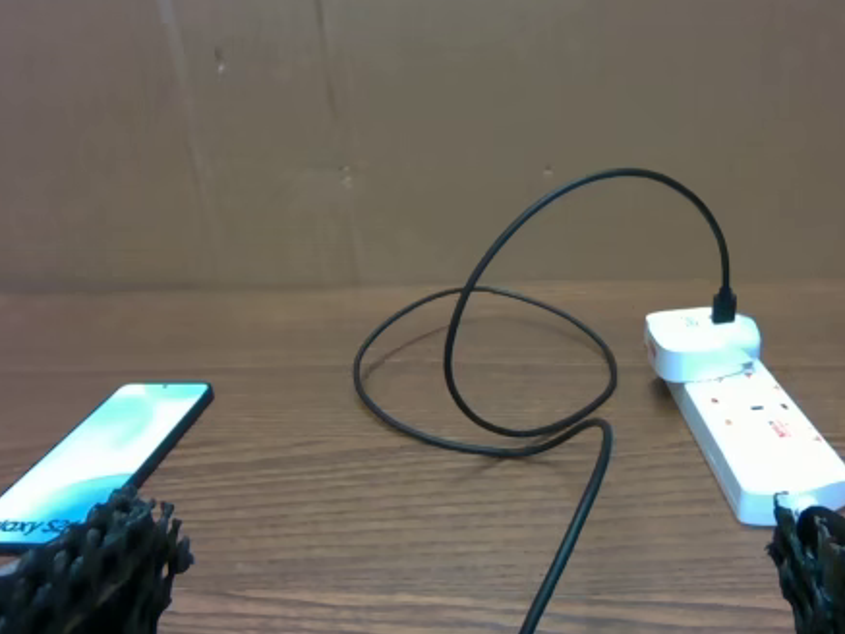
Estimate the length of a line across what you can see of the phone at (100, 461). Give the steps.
True span ≈ 15.6 cm
Opposite edges: (1, 552), (187, 383)
Apparent span = √((187 - 1)² + (552 - 383)²) = 251 px
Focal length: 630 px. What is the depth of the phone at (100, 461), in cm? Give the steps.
Distance = focal length · true span / apparent span = 630 · 15.6 / 251 = 39.2 cm
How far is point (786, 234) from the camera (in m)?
0.59
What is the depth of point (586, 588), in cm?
29.8
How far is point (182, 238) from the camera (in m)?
0.64
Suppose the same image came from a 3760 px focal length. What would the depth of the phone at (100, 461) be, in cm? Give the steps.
Distance = focal length · true span / apparent span = 3760 · 15.6 / 251 = 233.7 cm
